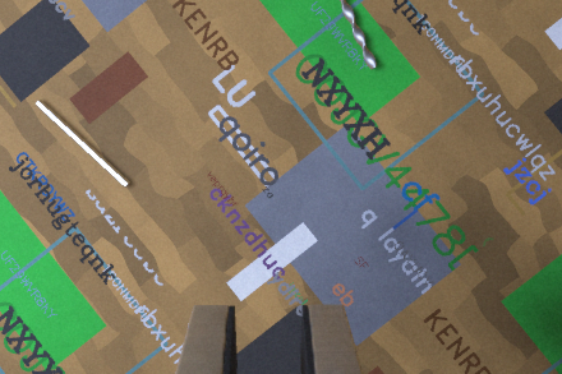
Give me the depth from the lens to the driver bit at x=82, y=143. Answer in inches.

The driver bit at x=82, y=143 sits about 8.3 in away.

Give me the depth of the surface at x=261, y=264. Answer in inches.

The surface at x=261, y=264 sits about 8.3 in away.

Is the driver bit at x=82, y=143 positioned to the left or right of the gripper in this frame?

The answer is left.

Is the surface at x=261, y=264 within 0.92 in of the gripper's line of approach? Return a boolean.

False

